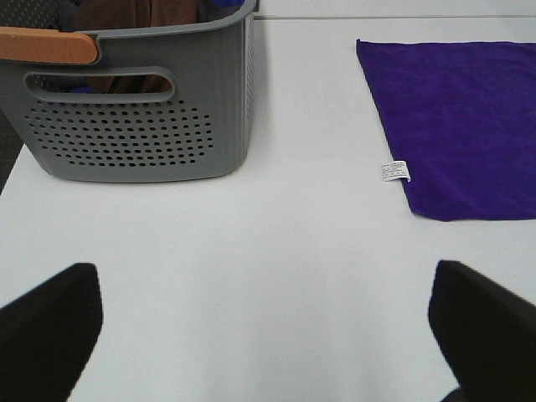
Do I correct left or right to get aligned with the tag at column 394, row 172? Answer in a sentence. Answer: Relative to my fingers, the tag at column 394, row 172 is on my right.
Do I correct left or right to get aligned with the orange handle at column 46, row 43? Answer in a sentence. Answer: Relative to my fingers, the orange handle at column 46, row 43 is on my left.
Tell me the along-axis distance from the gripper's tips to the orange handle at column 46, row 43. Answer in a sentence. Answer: The approach depth from the fingertips to the orange handle at column 46, row 43 is about 0.214 m.
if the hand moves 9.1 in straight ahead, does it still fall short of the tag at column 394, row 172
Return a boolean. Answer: True
